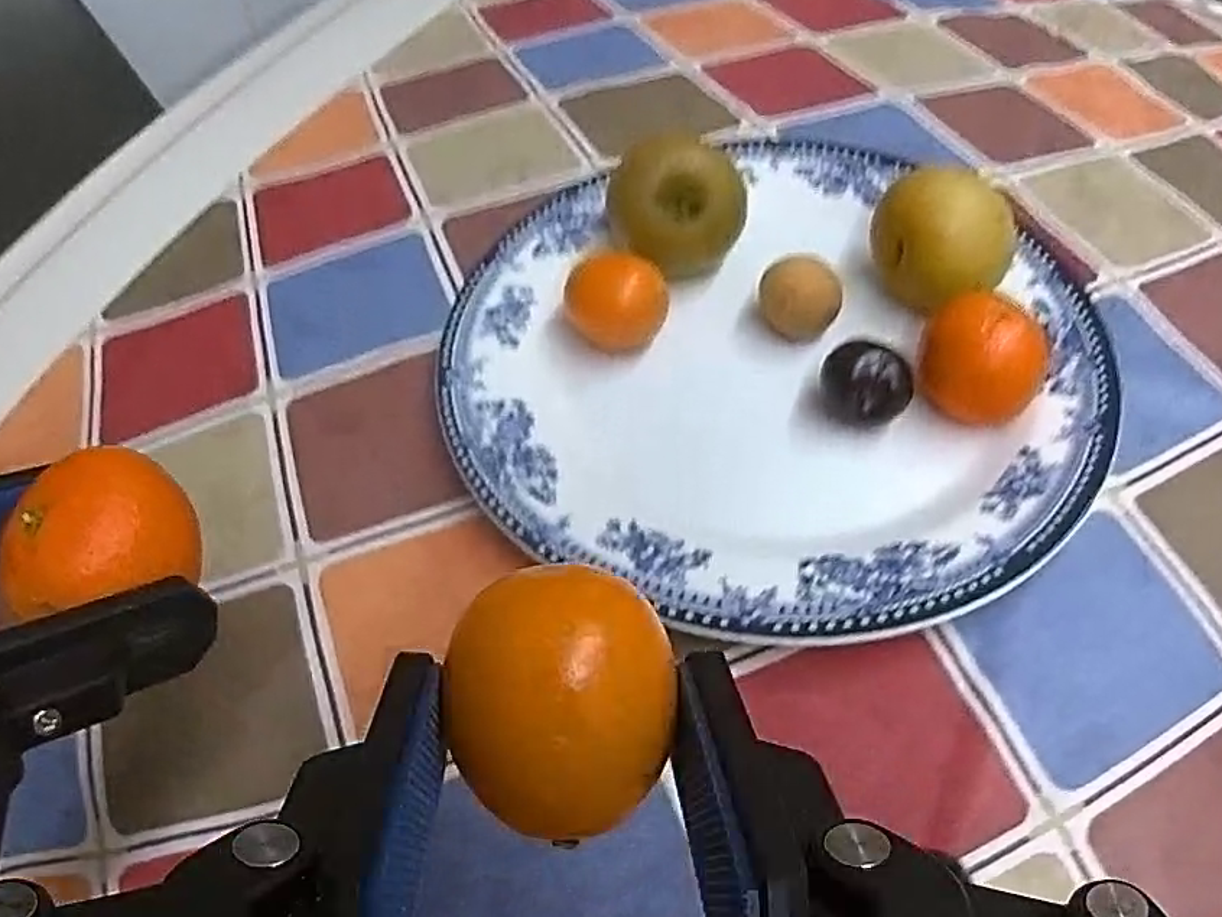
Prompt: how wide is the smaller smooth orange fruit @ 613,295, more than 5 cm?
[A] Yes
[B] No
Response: [B]

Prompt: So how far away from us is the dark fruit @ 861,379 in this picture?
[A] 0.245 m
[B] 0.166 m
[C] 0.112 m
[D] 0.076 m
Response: [A]

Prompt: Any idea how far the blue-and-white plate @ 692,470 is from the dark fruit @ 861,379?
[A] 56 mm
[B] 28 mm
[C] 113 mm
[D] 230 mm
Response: [A]

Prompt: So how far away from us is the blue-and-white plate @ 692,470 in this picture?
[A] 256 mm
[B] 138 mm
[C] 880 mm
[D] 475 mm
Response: [A]

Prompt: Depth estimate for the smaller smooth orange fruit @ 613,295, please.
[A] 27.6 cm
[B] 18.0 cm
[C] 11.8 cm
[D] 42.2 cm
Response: [A]

